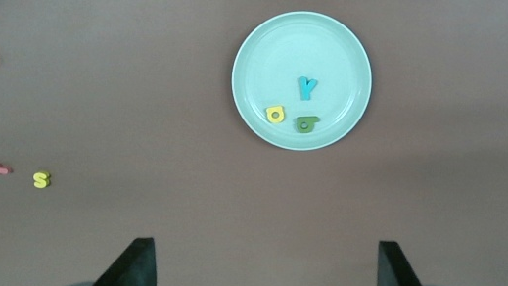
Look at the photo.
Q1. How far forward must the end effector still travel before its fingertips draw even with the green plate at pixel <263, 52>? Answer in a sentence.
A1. The gripper's remaining advance to be level with the green plate at pixel <263, 52> is 15 in.

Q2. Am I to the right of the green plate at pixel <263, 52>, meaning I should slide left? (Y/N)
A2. Y

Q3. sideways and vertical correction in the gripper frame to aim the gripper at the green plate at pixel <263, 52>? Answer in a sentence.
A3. The alignment correction needed for the green plate at pixel <263, 52> in the gripper's own frame is 1 in to the left and 4 in up.

